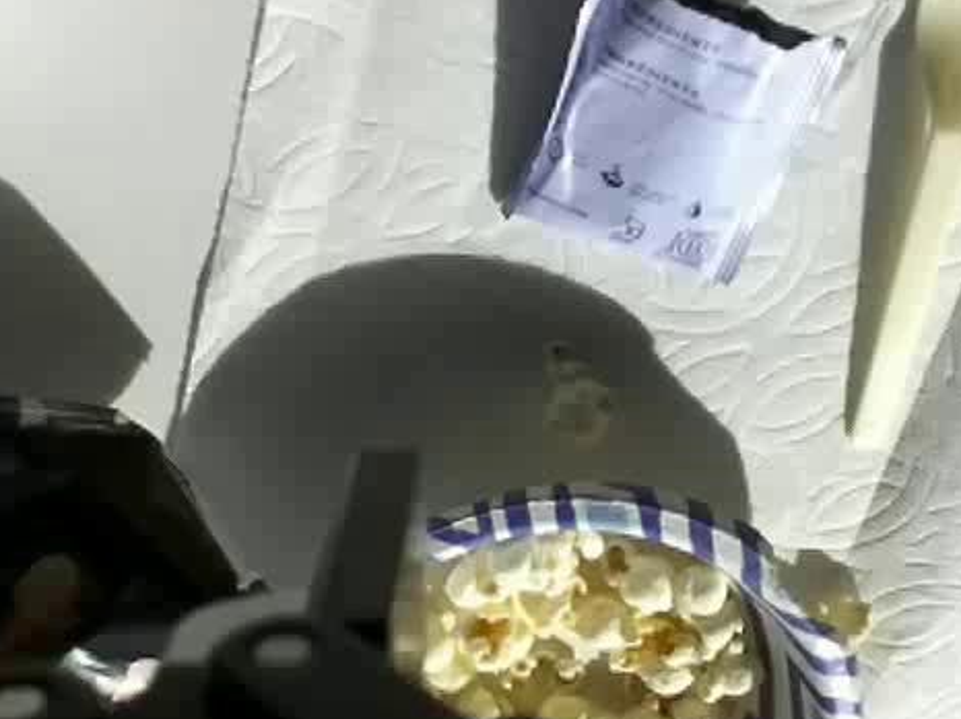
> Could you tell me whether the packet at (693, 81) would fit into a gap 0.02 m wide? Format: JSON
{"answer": false}
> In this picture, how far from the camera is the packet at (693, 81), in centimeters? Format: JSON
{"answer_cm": 34.8}
